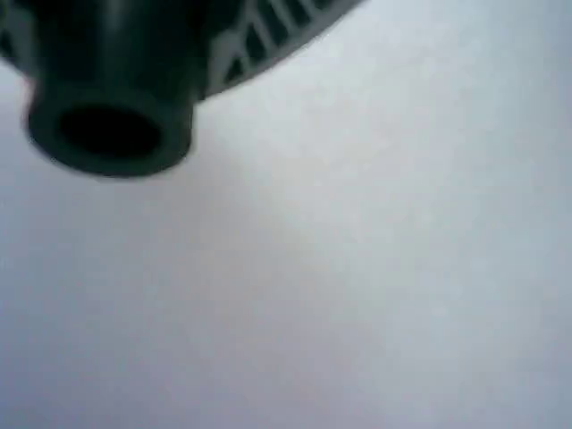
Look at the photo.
What distance separates the point at (206, 129) from the camera?
A) 23.5cm
B) 13.7cm
B
